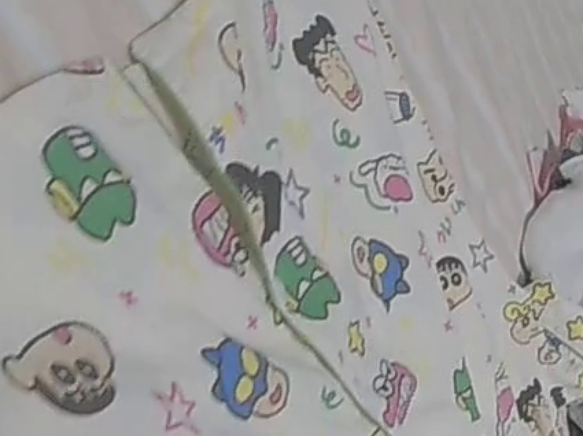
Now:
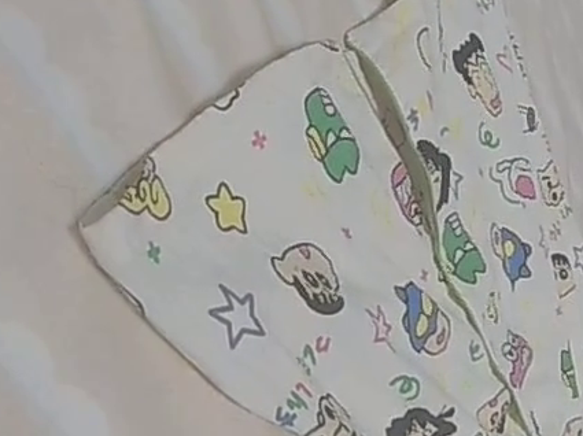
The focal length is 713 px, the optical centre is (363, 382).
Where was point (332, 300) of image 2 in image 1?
[98, 394]
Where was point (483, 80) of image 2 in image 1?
[336, 69]
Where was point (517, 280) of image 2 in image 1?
[393, 298]
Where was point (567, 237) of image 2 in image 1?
[459, 236]
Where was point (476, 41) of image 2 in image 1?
[325, 24]
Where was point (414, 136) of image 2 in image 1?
[222, 159]
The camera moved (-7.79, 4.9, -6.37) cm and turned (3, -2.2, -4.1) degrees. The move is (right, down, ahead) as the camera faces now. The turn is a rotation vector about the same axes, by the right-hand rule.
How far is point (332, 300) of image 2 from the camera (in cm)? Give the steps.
Match in image 1: (98, 394)
Lens distortion: too large to triangulate
Depth by eye ~ 33.3 cm
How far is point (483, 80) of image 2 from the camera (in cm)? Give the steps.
Match in image 1: (336, 69)
Lens distortion: too large to triangulate
Depth by eye ~ 51.0 cm
